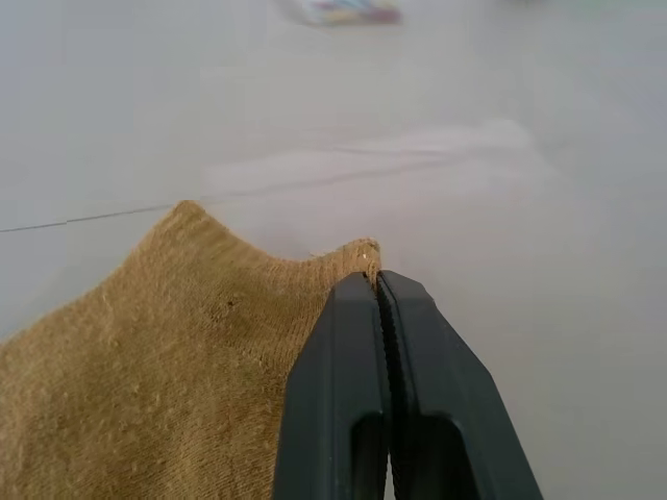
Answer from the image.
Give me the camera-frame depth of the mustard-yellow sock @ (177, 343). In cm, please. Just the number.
10.1
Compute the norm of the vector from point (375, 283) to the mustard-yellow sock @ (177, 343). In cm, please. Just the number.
5.1
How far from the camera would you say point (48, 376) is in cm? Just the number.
9.3
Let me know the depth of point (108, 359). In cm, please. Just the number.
9.6
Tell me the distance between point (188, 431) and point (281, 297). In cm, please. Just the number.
3.8
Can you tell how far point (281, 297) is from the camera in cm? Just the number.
10.6
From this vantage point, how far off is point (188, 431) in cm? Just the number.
9.1
